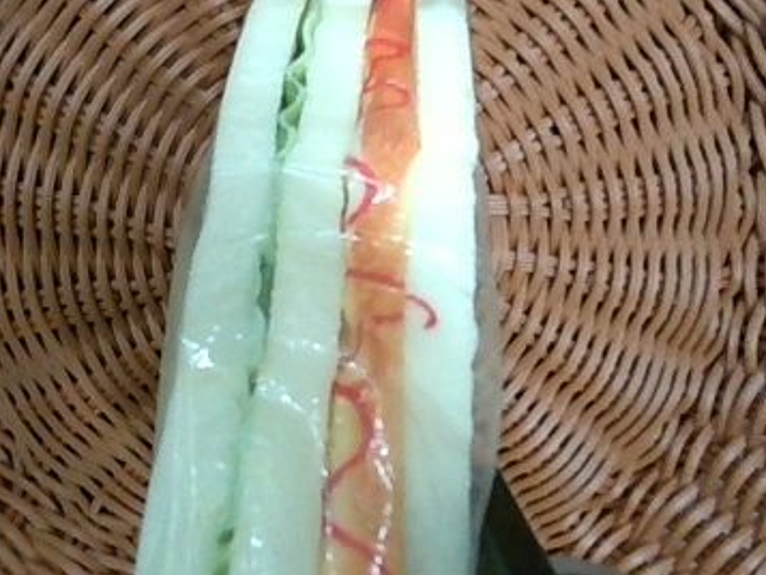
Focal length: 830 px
Which horizontal side of the sandwich does the robot's hand occupy in the photo?
Answer: left
Up or down: which image direction moves the gripper away from the sandwich?
Answer: down
